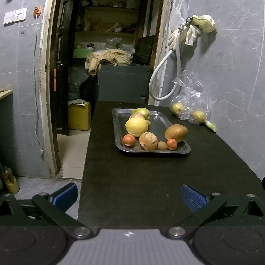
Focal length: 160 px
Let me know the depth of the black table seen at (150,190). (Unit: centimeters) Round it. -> 29 centimeters
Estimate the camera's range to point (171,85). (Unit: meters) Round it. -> 0.99 meters
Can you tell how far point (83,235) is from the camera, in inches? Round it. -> 2 inches
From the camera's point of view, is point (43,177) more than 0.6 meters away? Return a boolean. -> True
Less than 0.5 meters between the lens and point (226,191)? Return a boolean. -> True
